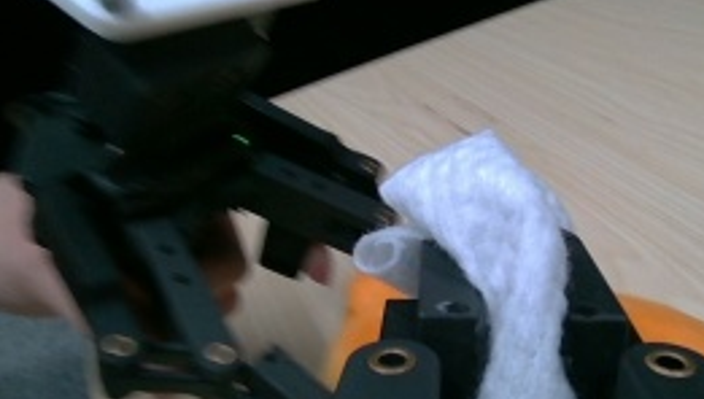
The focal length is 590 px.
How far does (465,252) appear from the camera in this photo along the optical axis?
8.5cm

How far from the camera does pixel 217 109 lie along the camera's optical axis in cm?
18.4

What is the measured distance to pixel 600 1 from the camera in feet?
1.84

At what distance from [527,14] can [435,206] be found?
536mm

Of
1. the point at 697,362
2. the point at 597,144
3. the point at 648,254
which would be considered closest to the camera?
the point at 697,362

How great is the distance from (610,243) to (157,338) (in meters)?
0.22

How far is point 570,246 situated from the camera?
88 millimetres

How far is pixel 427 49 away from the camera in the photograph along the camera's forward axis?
54.7 centimetres

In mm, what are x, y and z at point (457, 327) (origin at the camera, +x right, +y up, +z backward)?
(14, -17, -74)

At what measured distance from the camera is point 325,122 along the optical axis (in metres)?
0.47

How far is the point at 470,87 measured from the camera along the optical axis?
46.7 cm

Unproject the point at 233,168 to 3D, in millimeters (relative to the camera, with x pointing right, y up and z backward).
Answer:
(-36, 10, -191)

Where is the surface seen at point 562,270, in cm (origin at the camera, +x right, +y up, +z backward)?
(3.0, -1.0, -8.0)

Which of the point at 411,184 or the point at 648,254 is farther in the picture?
the point at 648,254

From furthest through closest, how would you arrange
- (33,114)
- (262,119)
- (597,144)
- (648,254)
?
1. (597,144)
2. (648,254)
3. (262,119)
4. (33,114)

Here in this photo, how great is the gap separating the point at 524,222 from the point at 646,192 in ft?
0.88

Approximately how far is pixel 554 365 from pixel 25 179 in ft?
0.49

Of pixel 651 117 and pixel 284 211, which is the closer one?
pixel 284 211

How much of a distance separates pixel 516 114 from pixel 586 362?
1.201 feet

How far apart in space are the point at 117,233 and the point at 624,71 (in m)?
0.40

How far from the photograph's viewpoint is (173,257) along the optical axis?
162mm

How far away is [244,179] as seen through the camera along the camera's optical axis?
19.0 centimetres
